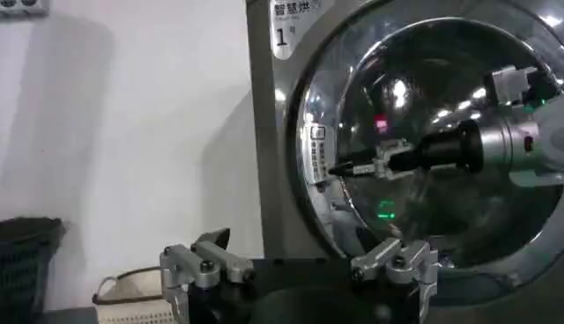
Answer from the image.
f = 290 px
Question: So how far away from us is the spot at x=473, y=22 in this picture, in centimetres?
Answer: About 47.9 cm

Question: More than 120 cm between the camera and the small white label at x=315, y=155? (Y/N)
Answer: N

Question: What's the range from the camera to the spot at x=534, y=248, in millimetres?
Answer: About 488 mm

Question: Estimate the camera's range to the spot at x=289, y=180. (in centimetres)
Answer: About 49.9 cm

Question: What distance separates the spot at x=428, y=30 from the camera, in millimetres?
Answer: About 492 mm

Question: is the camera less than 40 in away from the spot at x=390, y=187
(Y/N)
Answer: Y

